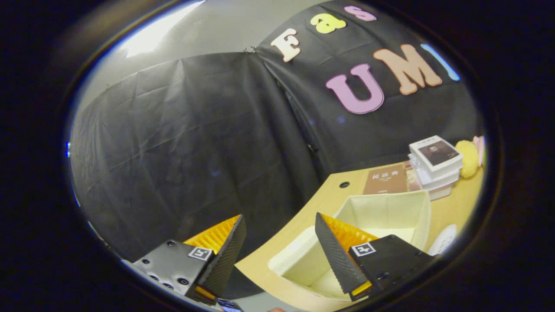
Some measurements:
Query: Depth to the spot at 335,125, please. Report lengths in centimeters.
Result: 92.9
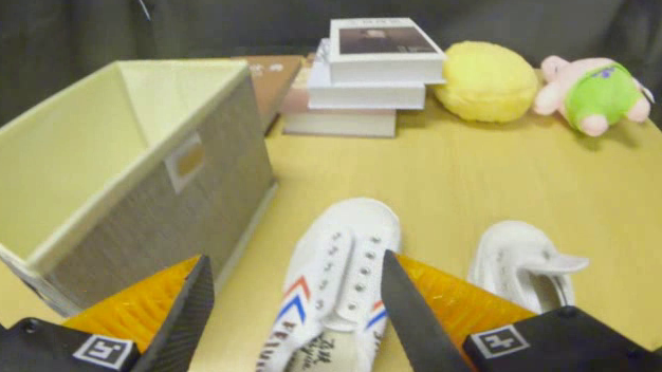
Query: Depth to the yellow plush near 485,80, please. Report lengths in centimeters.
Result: 44.1
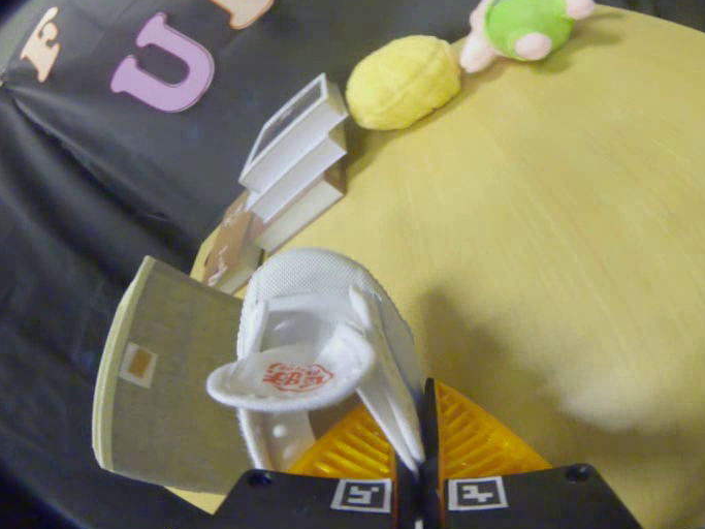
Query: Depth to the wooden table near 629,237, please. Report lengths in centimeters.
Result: 15.1
